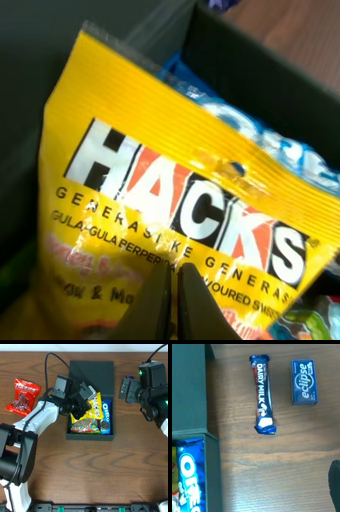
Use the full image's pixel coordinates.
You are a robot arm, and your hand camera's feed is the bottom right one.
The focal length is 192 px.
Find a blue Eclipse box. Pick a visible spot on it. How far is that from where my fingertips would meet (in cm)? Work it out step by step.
Where the fingertips would meet: at (232, 476), depth ~ 9.5 cm
Blue Eclipse box: at (304, 383), depth ~ 32.0 cm
Ahead = object depth - fingertip depth = 32.0 - 9.5 = 22.5 cm
Right of the fingertips ~ 12.0 cm
Down from the fingertips ~ -7.3 cm
Total distance = sqrt(ahead**2 + right**2 + down**2) = sqrt(22.5**2 + 12.0**2 + (-7.3)**2) = 26.5 cm
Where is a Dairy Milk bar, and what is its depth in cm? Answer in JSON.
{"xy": [263, 394], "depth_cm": 31.7}
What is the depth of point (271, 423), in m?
0.31
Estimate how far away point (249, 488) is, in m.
0.31
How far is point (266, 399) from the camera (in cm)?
31.7
